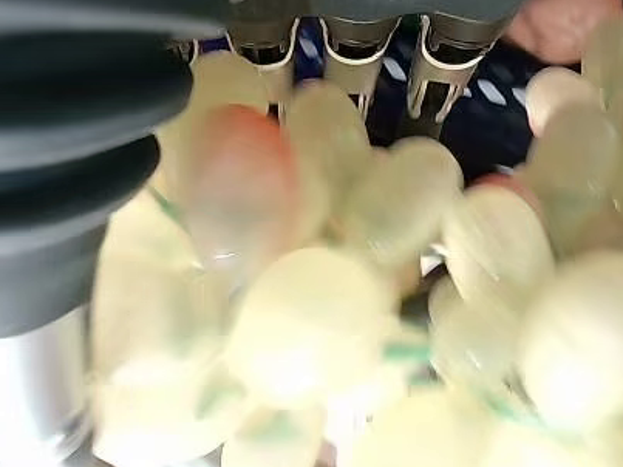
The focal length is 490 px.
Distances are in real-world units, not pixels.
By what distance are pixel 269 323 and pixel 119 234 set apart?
0.105 feet

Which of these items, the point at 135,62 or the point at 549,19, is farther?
the point at 549,19

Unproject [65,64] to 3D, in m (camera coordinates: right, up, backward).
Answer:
(-0.024, 0.016, -0.050)

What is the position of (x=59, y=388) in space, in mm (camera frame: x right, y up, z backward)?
(-38, -24, -72)

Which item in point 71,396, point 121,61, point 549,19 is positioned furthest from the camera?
point 549,19

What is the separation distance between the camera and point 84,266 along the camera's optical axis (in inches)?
2.48

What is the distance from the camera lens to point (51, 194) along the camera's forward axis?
5.4 cm

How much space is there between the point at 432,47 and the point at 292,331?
8.0cm

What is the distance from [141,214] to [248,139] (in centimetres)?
2.4

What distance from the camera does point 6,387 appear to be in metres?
0.065

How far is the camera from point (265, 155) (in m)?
0.095

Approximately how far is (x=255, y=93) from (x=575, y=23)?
0.378 metres

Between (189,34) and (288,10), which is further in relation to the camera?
(288,10)

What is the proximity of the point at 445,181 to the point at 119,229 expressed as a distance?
64 millimetres

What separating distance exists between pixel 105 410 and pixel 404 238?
0.067 meters

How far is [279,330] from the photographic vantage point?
9.2 cm

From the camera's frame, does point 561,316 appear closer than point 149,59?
No

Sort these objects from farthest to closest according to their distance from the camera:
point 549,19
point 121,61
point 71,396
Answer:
point 549,19, point 71,396, point 121,61

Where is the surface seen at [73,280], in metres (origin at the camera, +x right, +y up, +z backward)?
(-0.031, -0.006, -0.063)

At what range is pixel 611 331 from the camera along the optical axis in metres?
0.084

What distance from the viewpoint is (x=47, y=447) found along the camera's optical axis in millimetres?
77

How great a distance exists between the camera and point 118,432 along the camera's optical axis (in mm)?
93

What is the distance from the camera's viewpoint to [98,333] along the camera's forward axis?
88 mm
